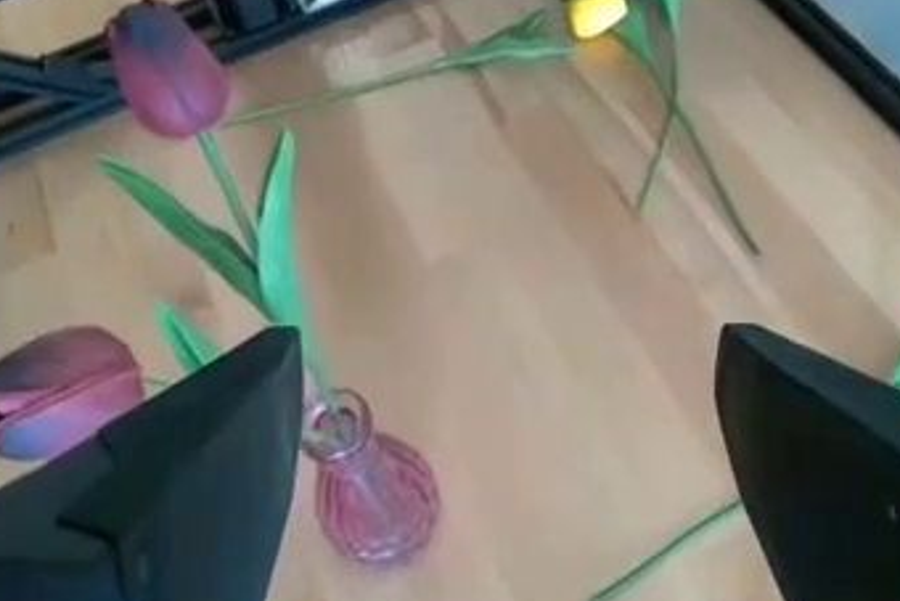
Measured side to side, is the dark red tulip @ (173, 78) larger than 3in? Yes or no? No
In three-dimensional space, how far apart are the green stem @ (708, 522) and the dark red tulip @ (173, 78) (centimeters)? ~38.0cm
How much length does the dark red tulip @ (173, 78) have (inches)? ~1.7in
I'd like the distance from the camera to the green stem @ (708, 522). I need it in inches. ~18.9in
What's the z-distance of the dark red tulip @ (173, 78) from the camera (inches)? ~10.9in
